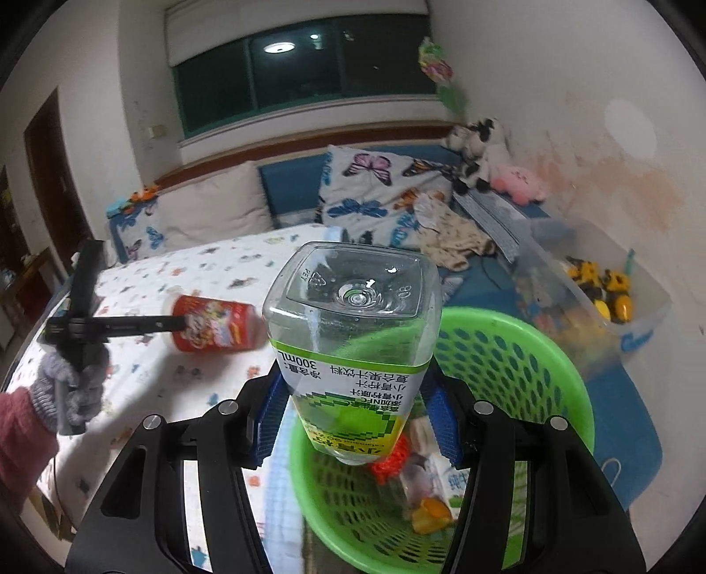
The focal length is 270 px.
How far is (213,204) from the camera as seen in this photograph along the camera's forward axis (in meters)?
1.114

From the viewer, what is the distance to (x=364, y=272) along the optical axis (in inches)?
3.65

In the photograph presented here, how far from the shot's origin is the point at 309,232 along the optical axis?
58.1cm

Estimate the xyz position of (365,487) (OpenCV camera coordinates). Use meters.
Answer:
(0.012, 0.248, 0.265)

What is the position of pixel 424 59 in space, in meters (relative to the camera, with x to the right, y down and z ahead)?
(0.347, -1.129, 0.982)

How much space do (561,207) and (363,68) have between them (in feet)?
5.481

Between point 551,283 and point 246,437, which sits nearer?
point 246,437

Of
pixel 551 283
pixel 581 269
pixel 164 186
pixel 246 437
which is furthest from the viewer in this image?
pixel 164 186

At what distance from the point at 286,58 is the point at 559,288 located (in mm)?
2174

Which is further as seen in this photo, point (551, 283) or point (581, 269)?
point (551, 283)

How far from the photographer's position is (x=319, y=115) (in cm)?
163.3

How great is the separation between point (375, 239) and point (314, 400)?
100.7 centimetres

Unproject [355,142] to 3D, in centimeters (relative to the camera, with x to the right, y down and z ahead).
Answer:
(0.2, -79.7, 138.6)

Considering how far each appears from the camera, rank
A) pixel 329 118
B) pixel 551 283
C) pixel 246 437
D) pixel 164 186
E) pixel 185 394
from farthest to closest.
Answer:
1. pixel 329 118
2. pixel 164 186
3. pixel 551 283
4. pixel 185 394
5. pixel 246 437

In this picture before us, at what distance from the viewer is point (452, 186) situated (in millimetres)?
1126

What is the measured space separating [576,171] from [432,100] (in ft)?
4.500

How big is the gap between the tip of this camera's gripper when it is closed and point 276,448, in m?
0.167

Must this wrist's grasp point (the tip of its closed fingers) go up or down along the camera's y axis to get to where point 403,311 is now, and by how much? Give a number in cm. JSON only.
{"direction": "up", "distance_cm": 2.9}

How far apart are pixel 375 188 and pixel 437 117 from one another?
1.092 meters

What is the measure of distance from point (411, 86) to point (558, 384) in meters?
2.126

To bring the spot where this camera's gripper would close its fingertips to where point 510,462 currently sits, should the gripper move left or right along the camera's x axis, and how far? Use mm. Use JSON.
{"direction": "right", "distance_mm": 39}

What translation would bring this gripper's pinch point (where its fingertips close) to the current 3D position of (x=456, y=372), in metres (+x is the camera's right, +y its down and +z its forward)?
(0.131, 0.077, 0.195)

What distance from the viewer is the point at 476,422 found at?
7.1cm

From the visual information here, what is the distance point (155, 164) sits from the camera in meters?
1.383

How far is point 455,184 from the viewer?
3.662ft

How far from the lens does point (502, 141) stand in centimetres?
91.5
